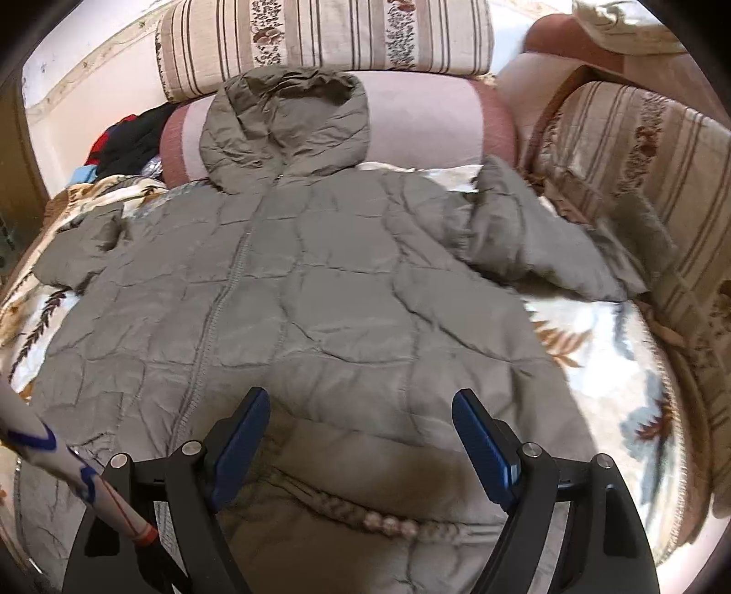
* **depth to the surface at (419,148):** 18.6 in
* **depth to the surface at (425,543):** 4.2 in
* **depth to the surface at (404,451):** 5.5 in
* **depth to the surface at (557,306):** 9.9 in
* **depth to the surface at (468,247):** 9.6 in
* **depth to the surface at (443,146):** 18.4 in
